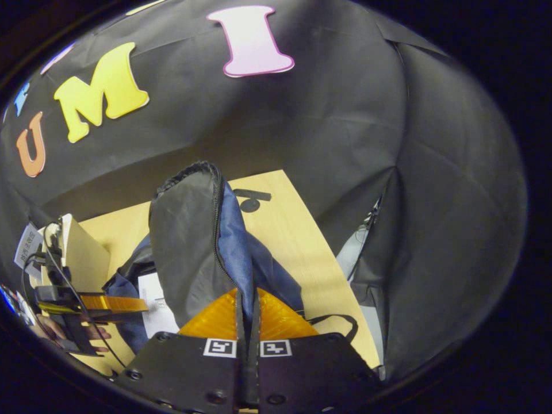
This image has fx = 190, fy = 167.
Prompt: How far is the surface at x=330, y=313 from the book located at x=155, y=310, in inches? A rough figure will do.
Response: 13 in

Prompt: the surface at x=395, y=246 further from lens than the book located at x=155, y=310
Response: yes

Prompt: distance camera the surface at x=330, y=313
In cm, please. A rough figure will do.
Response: 29 cm

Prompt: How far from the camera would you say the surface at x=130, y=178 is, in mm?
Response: 475 mm

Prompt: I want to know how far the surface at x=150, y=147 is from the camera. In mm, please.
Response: 431 mm

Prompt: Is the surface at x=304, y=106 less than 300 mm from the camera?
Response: no

